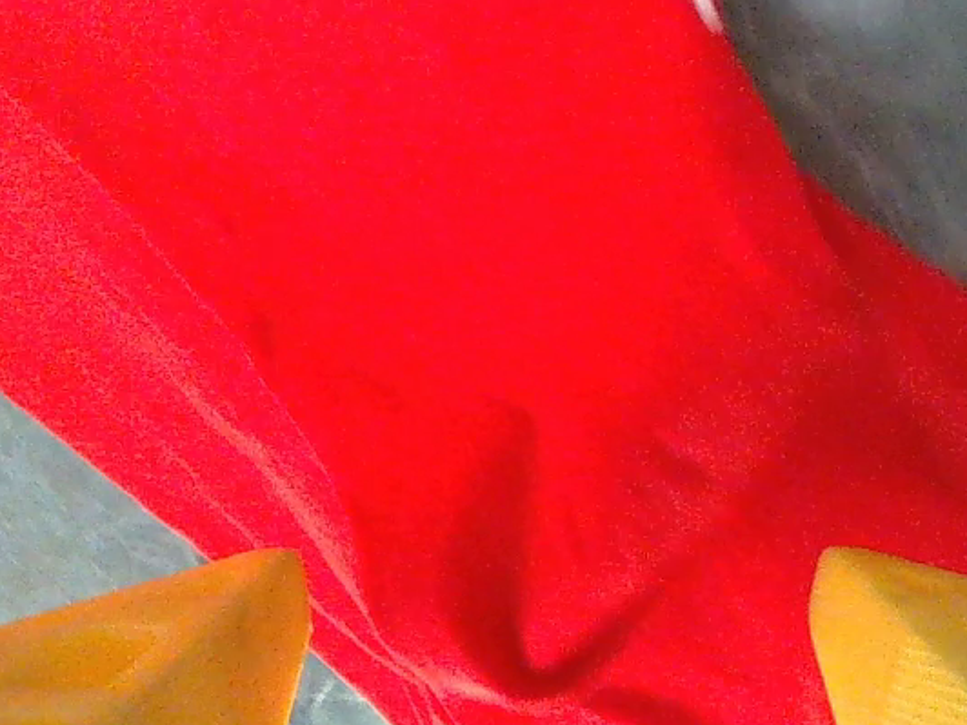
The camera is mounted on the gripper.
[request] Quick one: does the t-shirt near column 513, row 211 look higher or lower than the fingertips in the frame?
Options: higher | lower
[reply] higher
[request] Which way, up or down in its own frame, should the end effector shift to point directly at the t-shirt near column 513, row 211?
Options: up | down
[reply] up
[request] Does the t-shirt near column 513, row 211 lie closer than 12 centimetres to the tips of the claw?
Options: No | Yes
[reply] Yes
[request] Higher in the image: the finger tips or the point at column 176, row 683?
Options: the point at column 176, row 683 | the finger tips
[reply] the finger tips
